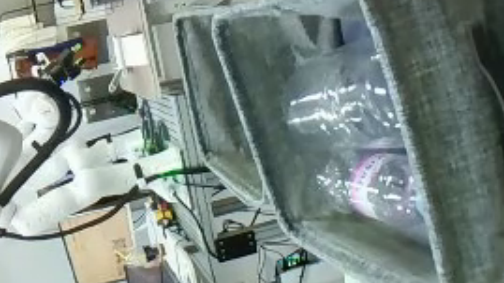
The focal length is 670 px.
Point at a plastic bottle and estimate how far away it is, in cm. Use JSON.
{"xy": [340, 98], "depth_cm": 52.3}
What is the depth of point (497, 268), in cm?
38.7
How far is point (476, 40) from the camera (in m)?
0.362
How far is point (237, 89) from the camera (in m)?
0.611
